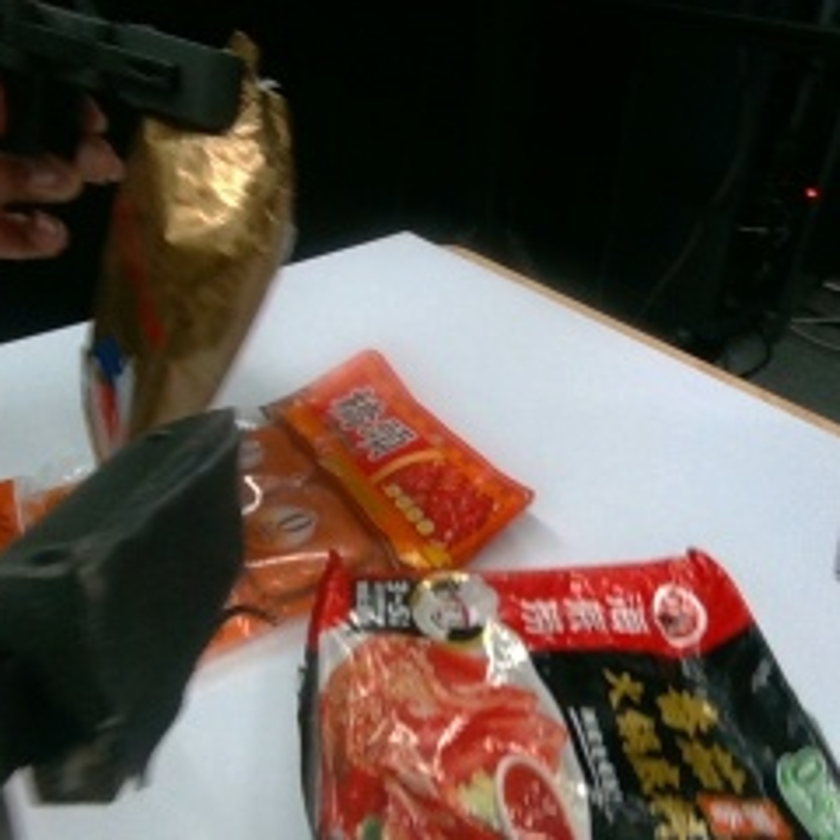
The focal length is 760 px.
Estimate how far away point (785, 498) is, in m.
0.46
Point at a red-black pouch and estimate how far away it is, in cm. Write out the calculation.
Location: (547, 705)
Edge pixels: (302, 694), (792, 694)
Size in the image = 792 - 302 = 490 px
Actual size: about 19.6 cm
Depth = focal length * actual size / size in the image = 760 * 19.6 / 490 = 30.4 cm
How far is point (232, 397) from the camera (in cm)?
51.0
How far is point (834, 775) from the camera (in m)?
0.28
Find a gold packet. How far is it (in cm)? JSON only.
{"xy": [197, 243], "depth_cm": 23.6}
